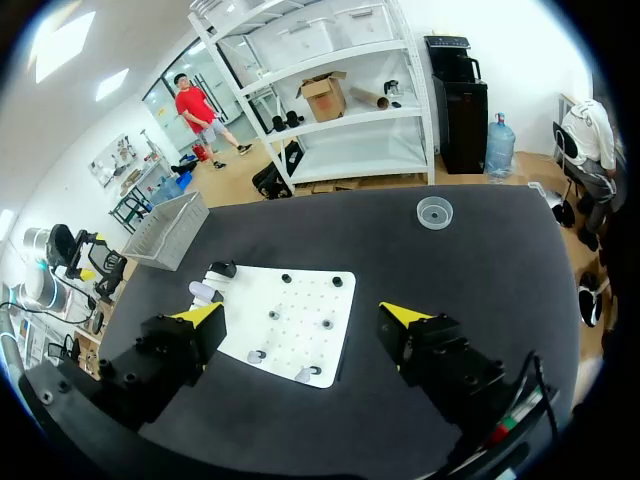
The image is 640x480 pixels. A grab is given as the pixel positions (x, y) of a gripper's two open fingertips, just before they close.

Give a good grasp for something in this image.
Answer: [[256, 378], [267, 337]]

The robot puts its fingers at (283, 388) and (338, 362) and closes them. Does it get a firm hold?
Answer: Yes

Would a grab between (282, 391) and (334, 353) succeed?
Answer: Yes

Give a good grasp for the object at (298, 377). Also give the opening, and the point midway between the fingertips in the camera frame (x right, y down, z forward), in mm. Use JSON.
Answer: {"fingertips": [[290, 387], [326, 359]], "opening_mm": 59, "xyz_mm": [1, 169, 213]}

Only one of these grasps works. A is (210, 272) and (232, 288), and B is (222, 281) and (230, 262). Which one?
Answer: B

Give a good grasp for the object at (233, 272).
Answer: [[223, 288], [233, 257]]

